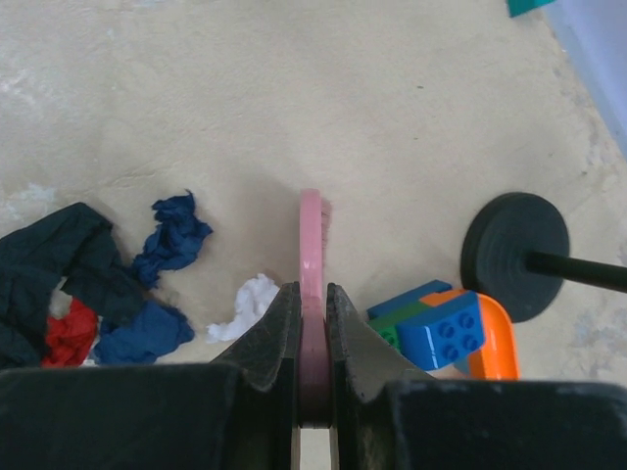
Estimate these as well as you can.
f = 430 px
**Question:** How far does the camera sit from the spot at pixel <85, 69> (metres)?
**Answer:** 0.228

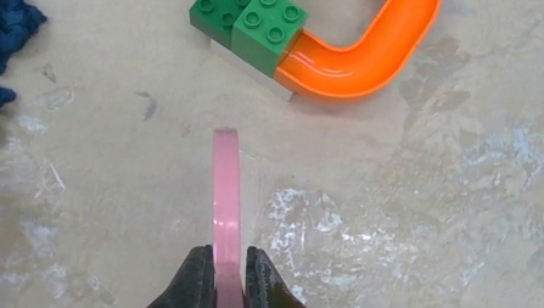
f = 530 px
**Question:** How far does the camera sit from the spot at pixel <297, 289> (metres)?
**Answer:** 0.334

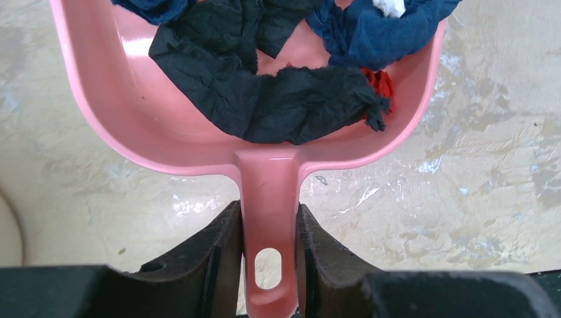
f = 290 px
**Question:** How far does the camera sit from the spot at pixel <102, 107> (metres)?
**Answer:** 0.110

